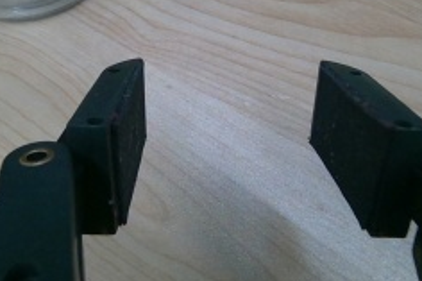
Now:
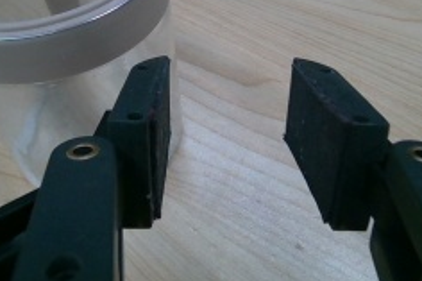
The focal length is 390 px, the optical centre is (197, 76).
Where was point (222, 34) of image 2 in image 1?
out of view
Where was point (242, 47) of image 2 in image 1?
out of view
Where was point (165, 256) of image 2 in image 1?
hidden
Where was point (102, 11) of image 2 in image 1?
out of view
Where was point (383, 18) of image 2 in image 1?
out of view
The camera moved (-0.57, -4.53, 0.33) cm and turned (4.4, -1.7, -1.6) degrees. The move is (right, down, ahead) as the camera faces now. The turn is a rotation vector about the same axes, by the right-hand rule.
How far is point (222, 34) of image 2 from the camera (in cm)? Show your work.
Same point in image 1: out of view, so can't triangulate
Estimated depth ~ 23.4 cm
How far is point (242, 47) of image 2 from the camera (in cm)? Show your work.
Same point in image 1: out of view, so can't triangulate
Estimated depth ~ 22.6 cm
